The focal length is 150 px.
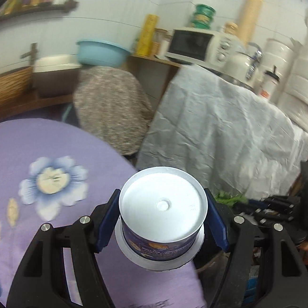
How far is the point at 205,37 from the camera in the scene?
590mm

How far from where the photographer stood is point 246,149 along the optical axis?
49.9 centimetres

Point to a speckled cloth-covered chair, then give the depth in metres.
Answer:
(112, 107), 0.731 metres

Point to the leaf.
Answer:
[229, 198]

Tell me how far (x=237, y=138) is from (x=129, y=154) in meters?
0.695

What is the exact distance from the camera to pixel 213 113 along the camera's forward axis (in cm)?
59.0

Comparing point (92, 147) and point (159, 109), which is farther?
point (159, 109)

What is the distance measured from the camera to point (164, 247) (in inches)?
3.14

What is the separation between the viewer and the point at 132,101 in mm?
812

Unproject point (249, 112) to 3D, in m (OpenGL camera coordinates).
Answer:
(0.383, 0.166, -0.478)

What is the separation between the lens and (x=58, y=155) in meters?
0.261

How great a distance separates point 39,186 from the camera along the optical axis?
0.633 feet

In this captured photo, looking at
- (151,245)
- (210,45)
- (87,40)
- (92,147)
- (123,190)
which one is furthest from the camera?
(210,45)

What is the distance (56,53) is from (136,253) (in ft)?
3.822

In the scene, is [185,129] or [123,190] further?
[185,129]

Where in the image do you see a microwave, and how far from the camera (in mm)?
[197, 45], 641 mm

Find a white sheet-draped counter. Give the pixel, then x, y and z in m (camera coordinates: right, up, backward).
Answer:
(221, 133), at (0.288, 0.090, -0.573)

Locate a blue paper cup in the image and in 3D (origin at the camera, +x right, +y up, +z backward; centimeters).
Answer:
[162,213], at (0.5, -3.9, -9.1)

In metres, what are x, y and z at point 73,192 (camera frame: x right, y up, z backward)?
(-0.133, -0.063, -0.210)

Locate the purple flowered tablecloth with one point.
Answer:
(31,147)

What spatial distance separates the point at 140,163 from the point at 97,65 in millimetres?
675

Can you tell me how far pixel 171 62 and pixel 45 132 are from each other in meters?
0.738

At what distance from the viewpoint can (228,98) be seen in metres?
0.537
